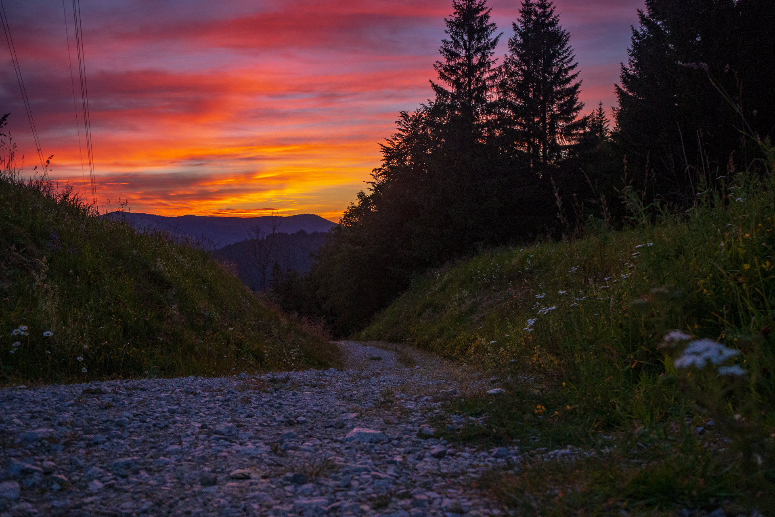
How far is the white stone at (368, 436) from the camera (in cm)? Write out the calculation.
Opposite edges: (345, 436), (388, 439)
True span ≈ 33.7 cm
Apparent span = √((388 - 345)² + (439 - 436)²) = 43 px
Focal length ≈ 450 px
Depth = focal length · true span / apparent span = 450 · 33.7 / 43 = 352.7 cm
